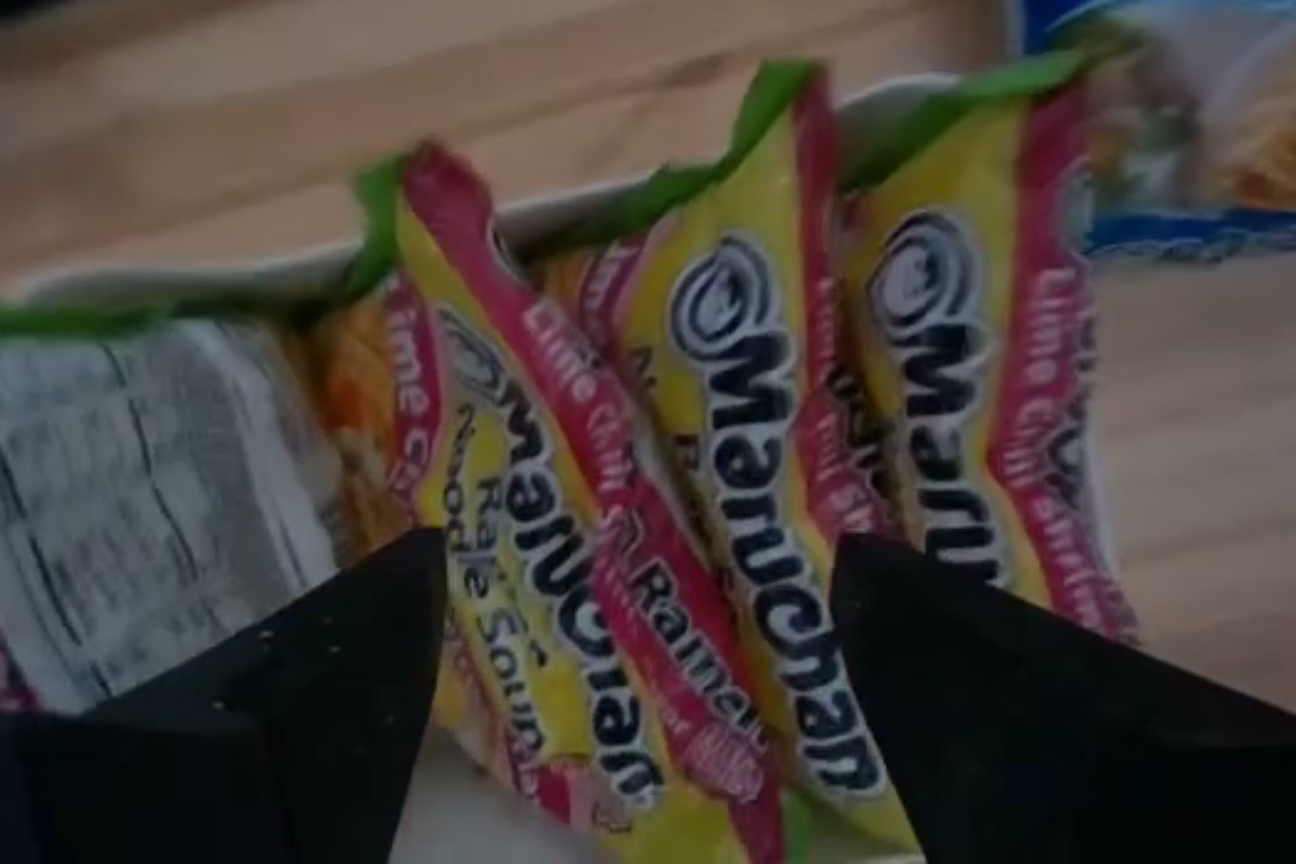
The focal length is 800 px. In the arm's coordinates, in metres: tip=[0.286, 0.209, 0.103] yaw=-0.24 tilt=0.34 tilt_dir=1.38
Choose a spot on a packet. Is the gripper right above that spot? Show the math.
Packet: pixel (1225, 97)
Going straight down, the gripper lands at: (640, 541)
Gap right in the image ≈ 0.125 m
Gap up in the image ≈ 0.087 m
Image right, in the arm's axes = (cos(yaw), sin(yaw)) = (cos(-0.24), sin(-0.24)) = (0.971, -0.238)
Image up, in the arm's axes = (-sin(yaw), cos(yaw)) = (0.238, 0.971)
Move = gap right × image right + gap up × image up = 0.125 × (0.971, -0.238) + 0.087 × (0.238, 0.971) = (0.142, 0.055) m
Target = tip + move = (0.286, 0.209) + (0.142, 0.055) = (0.428, 0.264) m
Length of the move = √(0.142² + 0.055²) = 0.152 m
Lined up (within 0.02 m)? 0.152 ≥ 0.02, so no
